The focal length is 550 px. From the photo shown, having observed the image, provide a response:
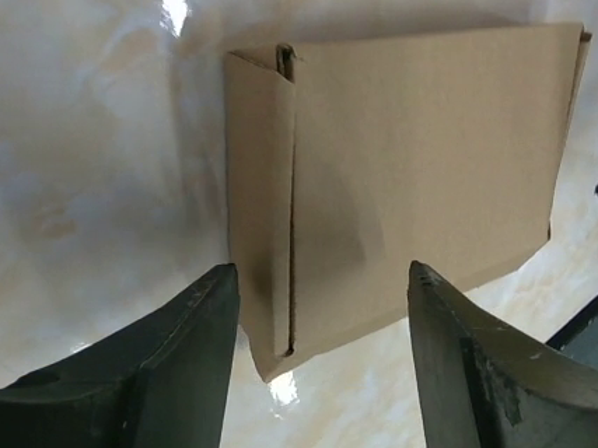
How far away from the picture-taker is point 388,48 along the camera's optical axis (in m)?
0.138

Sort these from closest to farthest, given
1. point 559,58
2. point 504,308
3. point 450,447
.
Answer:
point 450,447 → point 559,58 → point 504,308

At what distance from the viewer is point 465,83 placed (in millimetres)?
158

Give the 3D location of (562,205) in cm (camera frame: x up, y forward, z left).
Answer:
(1.0, 28.4, -14.0)

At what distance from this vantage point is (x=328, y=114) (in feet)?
0.437

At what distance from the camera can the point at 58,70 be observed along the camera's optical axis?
11.7 cm

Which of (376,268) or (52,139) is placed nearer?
(52,139)

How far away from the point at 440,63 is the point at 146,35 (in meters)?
0.079

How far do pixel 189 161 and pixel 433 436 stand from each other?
8.8cm

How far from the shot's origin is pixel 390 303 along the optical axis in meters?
0.174

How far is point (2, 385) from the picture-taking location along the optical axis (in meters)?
0.139

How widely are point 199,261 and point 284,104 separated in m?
0.057

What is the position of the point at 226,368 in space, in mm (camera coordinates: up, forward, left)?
(-34, 129, 17)

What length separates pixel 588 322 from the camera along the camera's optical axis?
377 millimetres

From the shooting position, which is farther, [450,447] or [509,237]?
[509,237]

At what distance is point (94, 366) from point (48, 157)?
6.0cm

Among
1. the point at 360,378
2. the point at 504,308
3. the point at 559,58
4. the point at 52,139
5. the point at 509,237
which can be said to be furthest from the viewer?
the point at 504,308

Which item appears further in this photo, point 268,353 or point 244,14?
point 268,353

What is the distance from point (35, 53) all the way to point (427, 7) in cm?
11.7

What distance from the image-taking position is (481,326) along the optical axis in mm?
97

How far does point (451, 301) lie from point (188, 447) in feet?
0.190

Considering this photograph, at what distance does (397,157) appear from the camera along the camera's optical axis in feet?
0.498

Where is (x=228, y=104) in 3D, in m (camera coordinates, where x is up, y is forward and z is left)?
(0.031, 0.142, 0.018)
